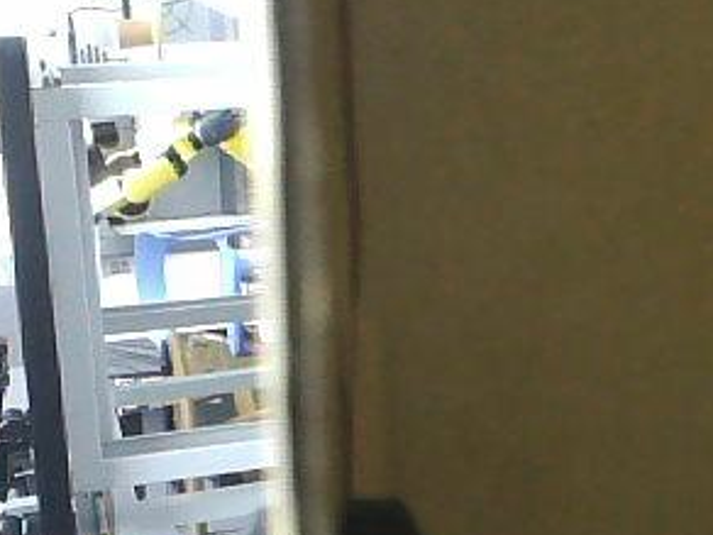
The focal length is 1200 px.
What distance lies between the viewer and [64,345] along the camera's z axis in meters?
1.778

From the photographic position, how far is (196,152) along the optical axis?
352.9cm

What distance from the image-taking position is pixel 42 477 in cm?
180.4

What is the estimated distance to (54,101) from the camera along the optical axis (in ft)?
5.650

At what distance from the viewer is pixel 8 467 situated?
2003 millimetres

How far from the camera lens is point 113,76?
1.834 m

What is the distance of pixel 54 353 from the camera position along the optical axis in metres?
1.770
